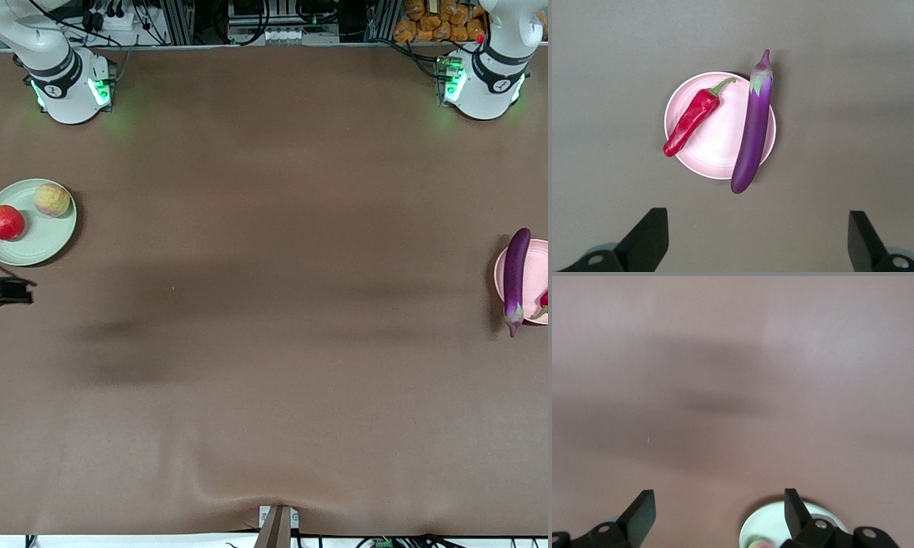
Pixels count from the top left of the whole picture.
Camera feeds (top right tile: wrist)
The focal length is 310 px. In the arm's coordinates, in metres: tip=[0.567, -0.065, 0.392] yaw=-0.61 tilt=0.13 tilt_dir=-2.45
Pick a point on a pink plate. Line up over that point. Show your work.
Pink plate: pixel (717, 145)
Going straight down, the gripper lands at: (779, 101)
Error right in the picture ≈ -0.116 m
Error up in the picture ≈ -0.081 m
Picture right, in the arm's axes = (cos(yaw), sin(yaw)) = (cos(-0.61), sin(-0.61)) = (0.820, -0.573)
Picture up, in the arm's axes = (-sin(yaw), cos(yaw)) = (0.573, 0.820)
Move = error right × picture right + error up × picture up = -0.116 × (0.820, -0.573) + (-0.081) × (0.573, 0.820) = (-0.142, 0.000) m
Target = tip + move = (0.567, -0.065) + (-0.142, 0.000) = (0.425, -0.065) m
Distance to move = √((-0.142)² + 0.000²) = 0.142 m
Lined up before the move (within 0.02 m)? 0.142 ≥ 0.02, so no
